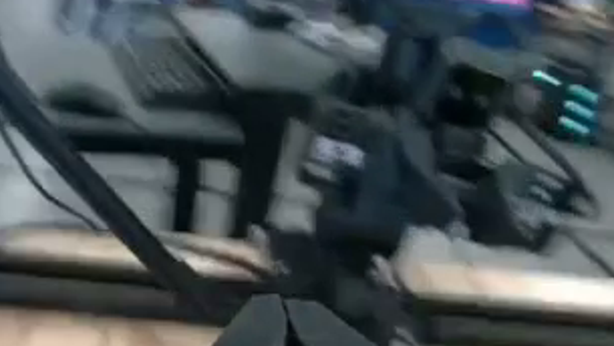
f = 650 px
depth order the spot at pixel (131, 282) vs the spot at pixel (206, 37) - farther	The spot at pixel (206, 37)
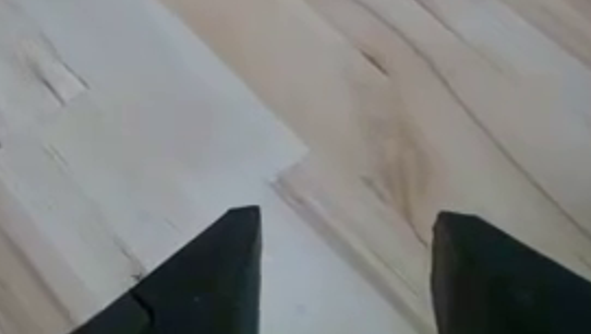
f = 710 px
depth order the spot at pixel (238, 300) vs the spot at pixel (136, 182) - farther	The spot at pixel (136, 182)
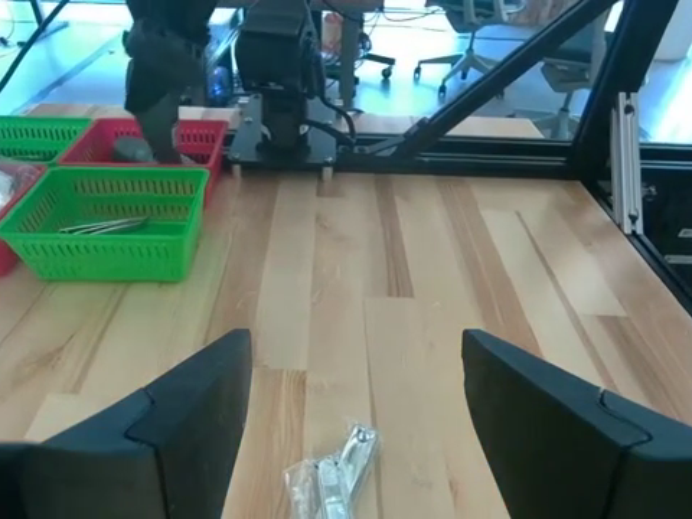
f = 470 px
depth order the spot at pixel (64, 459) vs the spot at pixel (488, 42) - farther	The spot at pixel (488, 42)
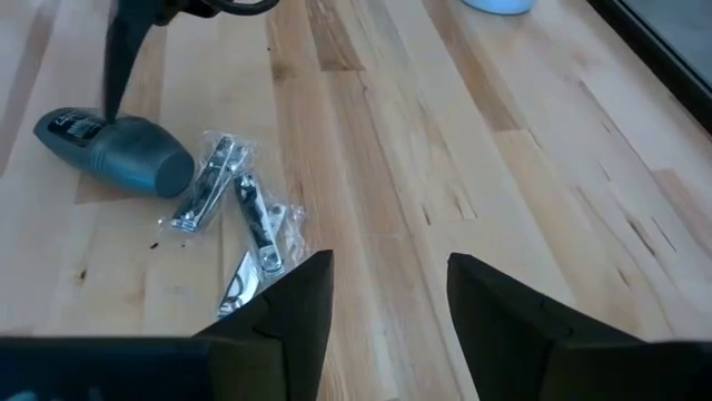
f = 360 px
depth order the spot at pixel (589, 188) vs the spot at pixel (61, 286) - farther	The spot at pixel (589, 188)
